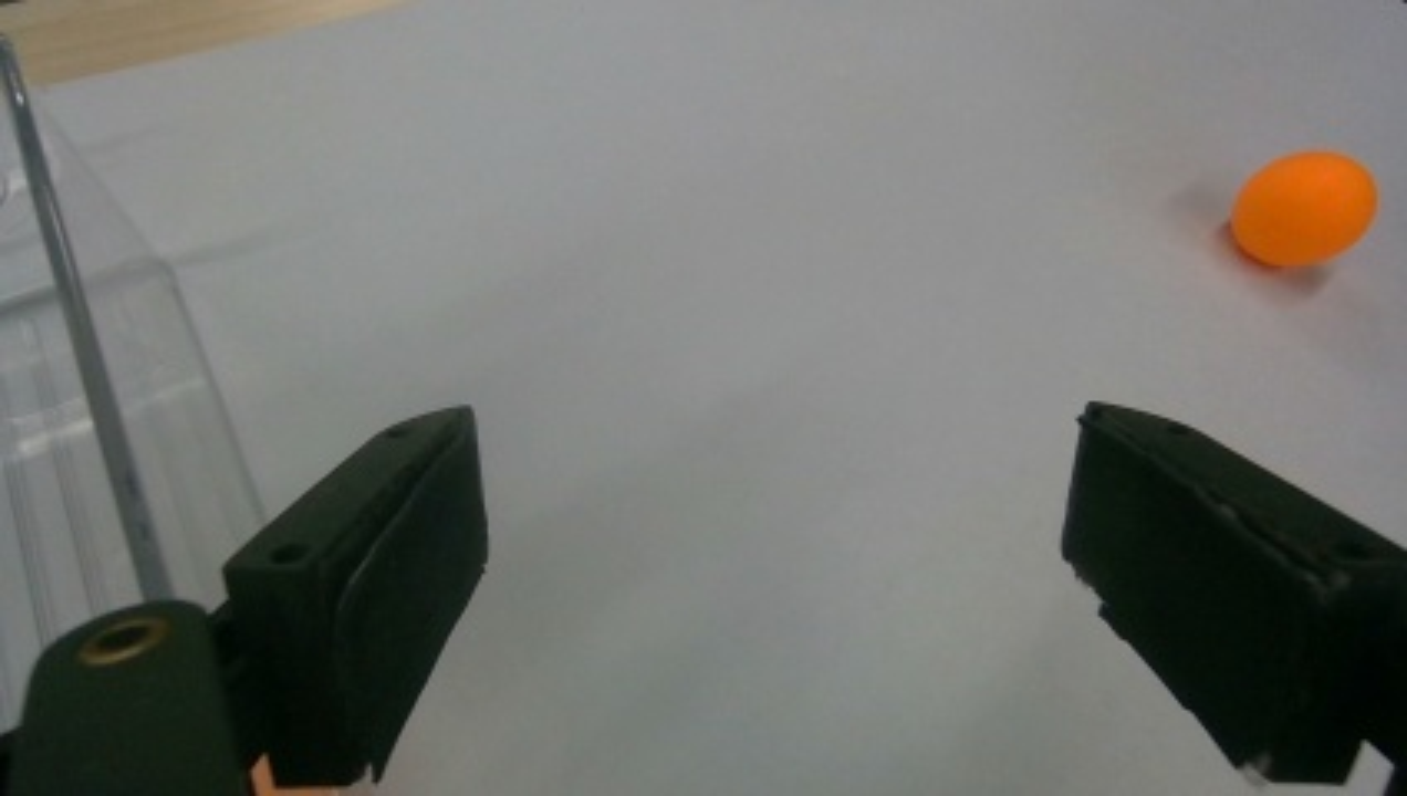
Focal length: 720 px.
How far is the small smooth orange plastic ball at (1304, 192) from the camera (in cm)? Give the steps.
Real size ≈ 3.7 cm
Edge pixels: (1304, 154), (1304, 263)
Size in the image = 263 - 154 = 109 px
Distance = focal length · real size / size in the image = 720 · 3.7 / 109 = 24.4 cm
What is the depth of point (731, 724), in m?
0.17
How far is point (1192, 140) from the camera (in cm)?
30.7
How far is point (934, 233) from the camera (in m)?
0.26
